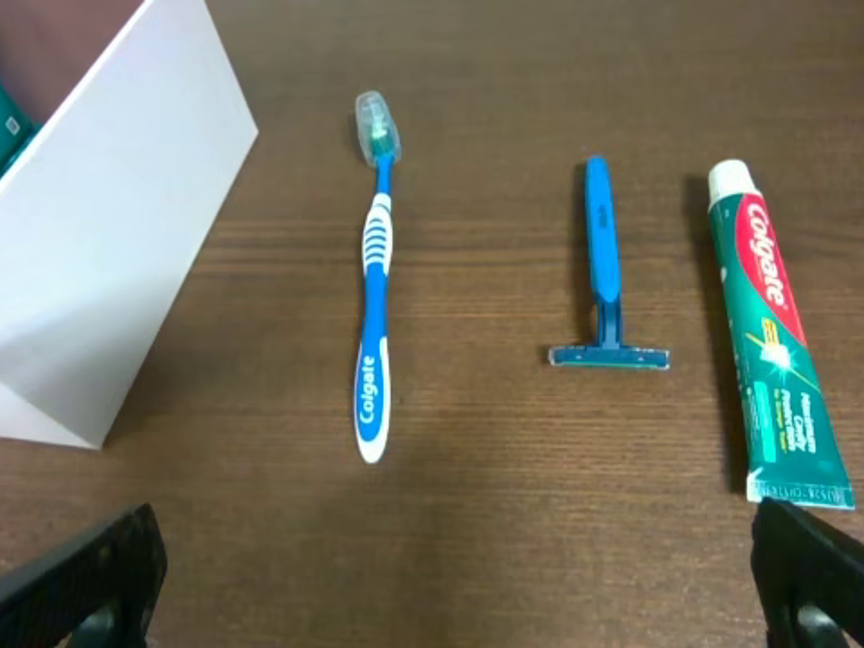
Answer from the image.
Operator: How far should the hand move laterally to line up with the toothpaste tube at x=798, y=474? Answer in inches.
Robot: Probably 4 in right.
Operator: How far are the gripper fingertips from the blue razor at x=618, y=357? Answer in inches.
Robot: 5 in.
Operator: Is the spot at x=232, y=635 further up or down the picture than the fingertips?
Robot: The spot at x=232, y=635 is further down in the picture.
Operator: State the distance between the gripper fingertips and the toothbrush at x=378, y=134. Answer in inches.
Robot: The toothbrush at x=378, y=134 is 9 in away.
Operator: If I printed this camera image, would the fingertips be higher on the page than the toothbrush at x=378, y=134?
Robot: No.
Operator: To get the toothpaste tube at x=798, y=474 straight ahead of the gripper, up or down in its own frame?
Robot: The gripper should go down.
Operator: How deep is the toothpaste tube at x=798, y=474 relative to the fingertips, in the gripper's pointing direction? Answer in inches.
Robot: The toothpaste tube at x=798, y=474 is 3 in ahead.
